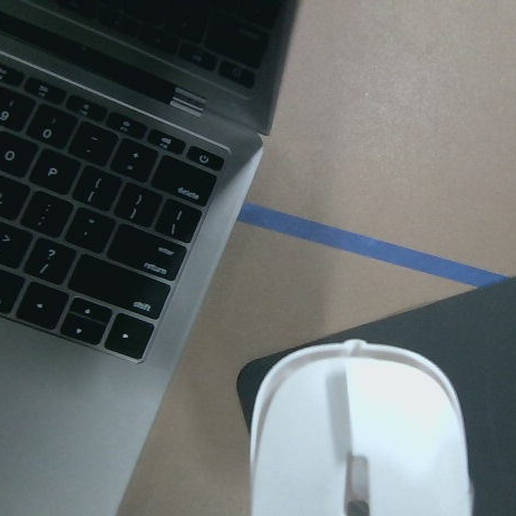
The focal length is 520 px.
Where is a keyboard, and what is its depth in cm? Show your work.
Pixel: (84, 194)
Edges: (11, 319), (95, 94)
Span in the image = √((95 - 11)² + (319 - 94)²) = 240 px
Physical span ≈ 10.7 cm
Distance from the camera = focal length × physical span / span in the image = 520 × 10.7 / 240 = 23.2 cm
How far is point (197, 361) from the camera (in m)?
0.24
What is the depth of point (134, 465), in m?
0.23
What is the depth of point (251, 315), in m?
0.25
